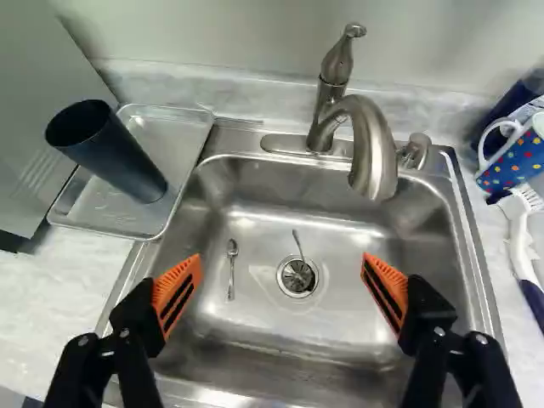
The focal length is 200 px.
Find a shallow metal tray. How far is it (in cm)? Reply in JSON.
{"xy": [145, 223], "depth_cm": 38.1}
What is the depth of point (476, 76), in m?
0.381
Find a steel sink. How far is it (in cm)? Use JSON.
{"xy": [340, 332], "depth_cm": 49.0}
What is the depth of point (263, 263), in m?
0.565
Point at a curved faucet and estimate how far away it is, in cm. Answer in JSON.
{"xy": [374, 149], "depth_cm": 20.6}
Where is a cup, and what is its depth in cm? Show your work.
Pixel: (115, 156)
Opposite edges: (95, 174), (127, 129)
Span in the image = sqrt((127 - 95)^2 + (174 - 129)^2) = 55 px
Actual span ≈ 8.3 cm
Depth = focal length * actual span / span in the image = 200 * 8.3 / 55 = 30.2 cm
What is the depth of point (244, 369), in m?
0.372
